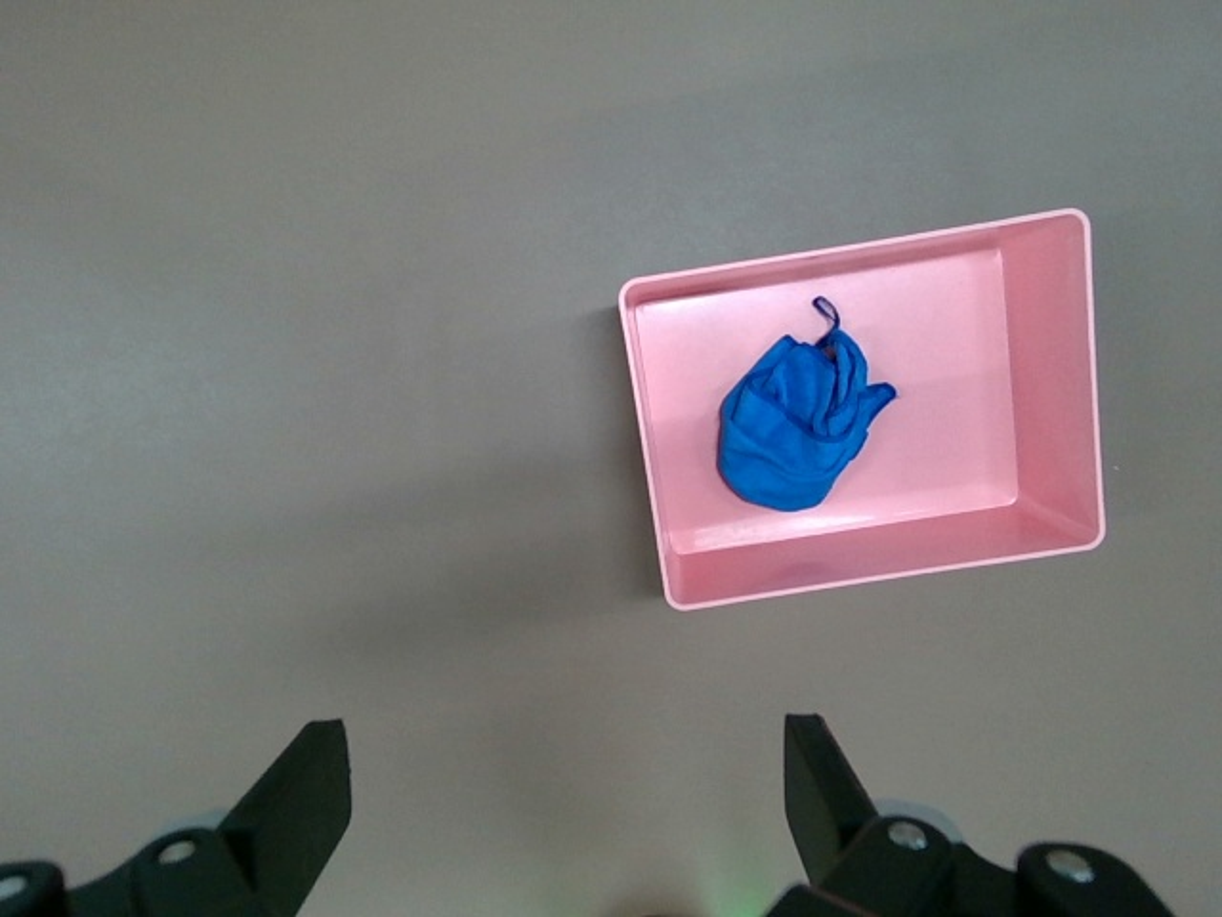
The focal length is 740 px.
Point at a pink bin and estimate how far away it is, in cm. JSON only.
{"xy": [974, 472], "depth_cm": 62.5}
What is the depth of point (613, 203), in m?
0.594
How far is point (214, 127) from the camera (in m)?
0.589
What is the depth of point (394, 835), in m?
0.695
